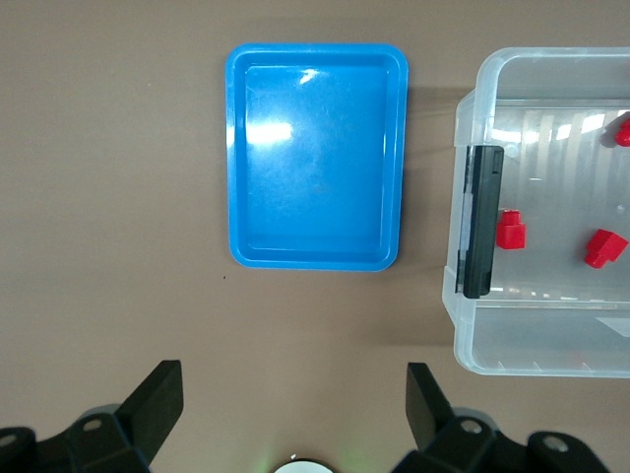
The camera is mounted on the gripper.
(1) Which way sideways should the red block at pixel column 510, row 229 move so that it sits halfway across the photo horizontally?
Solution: left
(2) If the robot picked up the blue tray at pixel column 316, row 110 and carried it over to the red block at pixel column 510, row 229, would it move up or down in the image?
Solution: down
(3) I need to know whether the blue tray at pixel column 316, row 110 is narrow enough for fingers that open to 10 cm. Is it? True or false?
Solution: false
